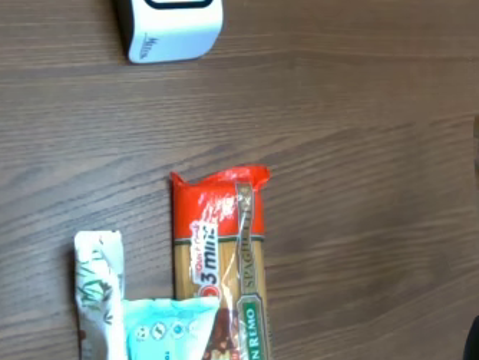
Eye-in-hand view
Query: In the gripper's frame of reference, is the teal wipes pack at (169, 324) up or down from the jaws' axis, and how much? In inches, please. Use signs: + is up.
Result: -7.9
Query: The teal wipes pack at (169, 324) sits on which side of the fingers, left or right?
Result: left
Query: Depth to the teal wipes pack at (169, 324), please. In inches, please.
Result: 14.8
